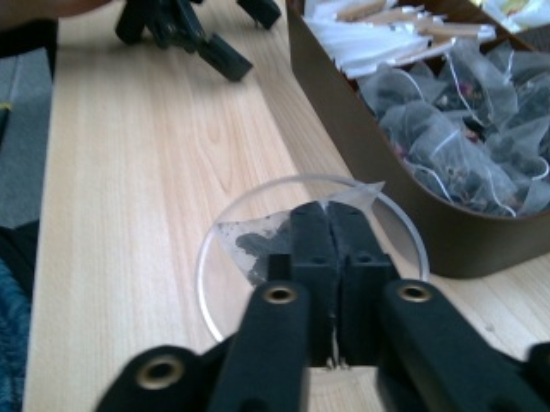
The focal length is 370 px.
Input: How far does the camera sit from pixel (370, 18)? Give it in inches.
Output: 11.2 in
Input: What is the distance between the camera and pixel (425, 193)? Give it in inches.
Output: 6.4 in
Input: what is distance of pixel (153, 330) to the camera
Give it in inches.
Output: 8.0 in
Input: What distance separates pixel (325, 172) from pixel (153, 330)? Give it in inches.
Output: 5.6 in
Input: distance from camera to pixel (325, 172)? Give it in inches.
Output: 10.0 in
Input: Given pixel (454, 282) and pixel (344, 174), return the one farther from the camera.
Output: pixel (344, 174)
